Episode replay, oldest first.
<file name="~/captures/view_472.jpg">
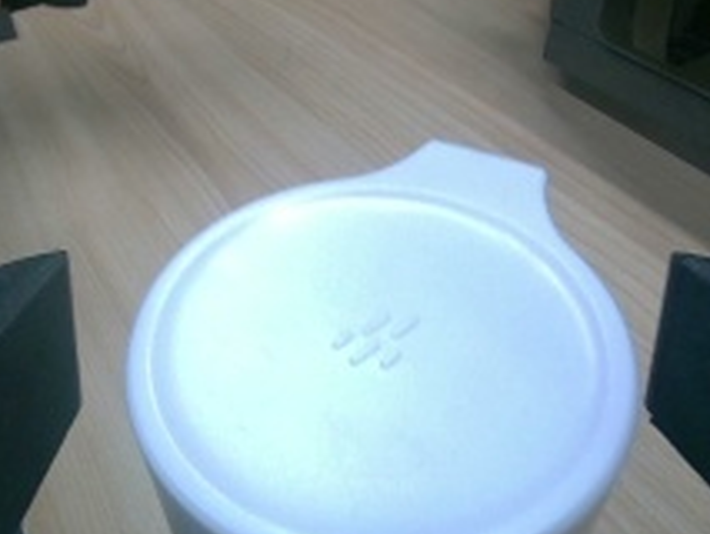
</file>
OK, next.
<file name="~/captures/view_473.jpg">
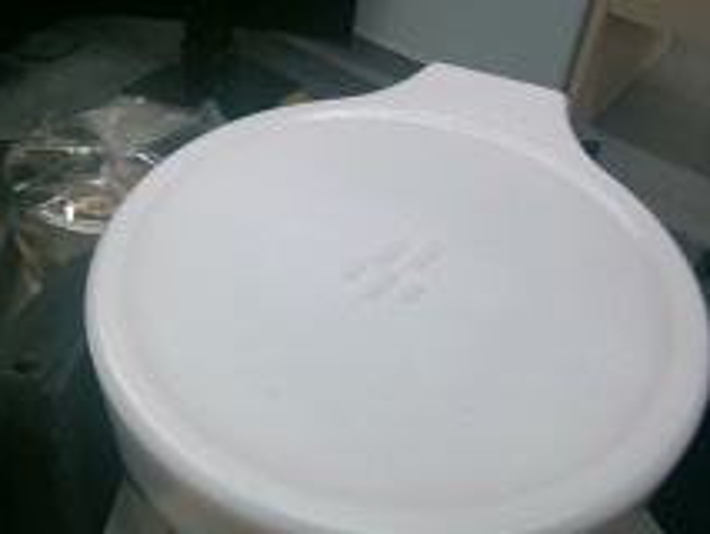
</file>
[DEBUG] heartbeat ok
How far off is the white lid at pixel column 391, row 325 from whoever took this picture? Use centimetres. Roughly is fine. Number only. 7
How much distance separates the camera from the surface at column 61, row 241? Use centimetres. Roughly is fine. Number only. 17
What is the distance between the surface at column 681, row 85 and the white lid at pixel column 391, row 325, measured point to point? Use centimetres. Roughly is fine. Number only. 214
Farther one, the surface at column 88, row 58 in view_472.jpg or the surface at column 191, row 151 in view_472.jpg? surface at column 88, row 58 in view_472.jpg
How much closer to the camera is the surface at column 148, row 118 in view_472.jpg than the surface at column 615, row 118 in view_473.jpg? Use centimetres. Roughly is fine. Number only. 146
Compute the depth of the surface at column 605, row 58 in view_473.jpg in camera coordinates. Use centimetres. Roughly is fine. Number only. 161
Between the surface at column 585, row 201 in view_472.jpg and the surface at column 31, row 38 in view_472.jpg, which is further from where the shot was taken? surface at column 31, row 38 in view_472.jpg
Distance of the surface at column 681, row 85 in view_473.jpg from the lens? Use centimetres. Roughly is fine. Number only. 197
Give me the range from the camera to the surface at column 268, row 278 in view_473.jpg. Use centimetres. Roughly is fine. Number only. 8
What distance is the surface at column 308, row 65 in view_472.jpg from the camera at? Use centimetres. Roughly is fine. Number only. 42
